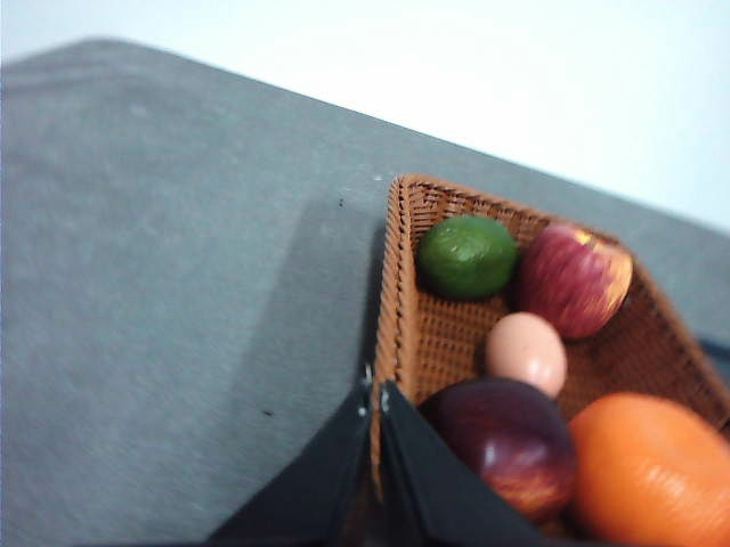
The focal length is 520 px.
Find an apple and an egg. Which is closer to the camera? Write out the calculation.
Apple: at (574, 279), depth ~ 33.4 cm
Egg: at (526, 350), depth ~ 28.5 cm
Compare the depths: 28.5 < 33.4
Closer to the camera: egg
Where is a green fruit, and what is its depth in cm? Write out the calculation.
Location: (468, 253)
Edges: (467, 215), (467, 299)
Apparent span = 299 - 215 = 84 px
Real span ~ 5.7 cm
Depth = focal length * real span / apparent span = 520 * 5.7 / 84 = 35.3 cm
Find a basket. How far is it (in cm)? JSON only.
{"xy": [645, 352], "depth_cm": 33.1}
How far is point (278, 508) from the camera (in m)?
0.07
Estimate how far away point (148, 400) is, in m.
0.24
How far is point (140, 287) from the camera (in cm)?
30.0
